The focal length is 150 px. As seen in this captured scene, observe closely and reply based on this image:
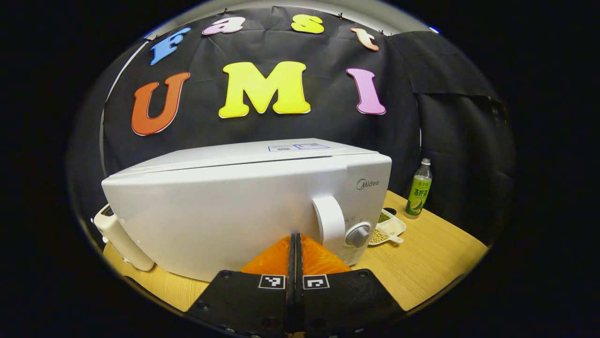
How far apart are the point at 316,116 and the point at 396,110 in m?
0.45

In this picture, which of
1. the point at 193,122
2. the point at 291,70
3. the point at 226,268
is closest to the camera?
the point at 226,268

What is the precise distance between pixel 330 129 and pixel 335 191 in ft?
1.57

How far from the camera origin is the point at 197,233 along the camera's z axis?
110mm

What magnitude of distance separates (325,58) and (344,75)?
13.3 cm

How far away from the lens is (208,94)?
40.1 cm

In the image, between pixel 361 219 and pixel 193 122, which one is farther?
pixel 193 122

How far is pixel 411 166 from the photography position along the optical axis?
686 millimetres

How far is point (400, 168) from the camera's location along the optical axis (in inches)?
26.31

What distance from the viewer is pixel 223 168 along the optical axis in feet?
0.36

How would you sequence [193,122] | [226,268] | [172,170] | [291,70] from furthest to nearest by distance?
[291,70] → [193,122] → [226,268] → [172,170]

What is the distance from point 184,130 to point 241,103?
0.23 meters

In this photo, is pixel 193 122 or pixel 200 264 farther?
pixel 193 122

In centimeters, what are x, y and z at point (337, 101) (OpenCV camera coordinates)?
(15.8, -32.7, 54.1)

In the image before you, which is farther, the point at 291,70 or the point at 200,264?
the point at 291,70

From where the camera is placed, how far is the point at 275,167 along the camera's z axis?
0.383ft

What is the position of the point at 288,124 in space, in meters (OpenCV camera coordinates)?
(-0.037, -0.194, 0.519)

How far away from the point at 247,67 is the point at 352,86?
45.2 cm

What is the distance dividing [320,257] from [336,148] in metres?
0.14

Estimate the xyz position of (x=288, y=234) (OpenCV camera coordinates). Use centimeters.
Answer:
(-1.1, 7.0, 13.5)

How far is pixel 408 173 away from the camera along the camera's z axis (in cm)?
68.9

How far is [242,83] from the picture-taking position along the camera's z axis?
0.43m

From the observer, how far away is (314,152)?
6.35 inches
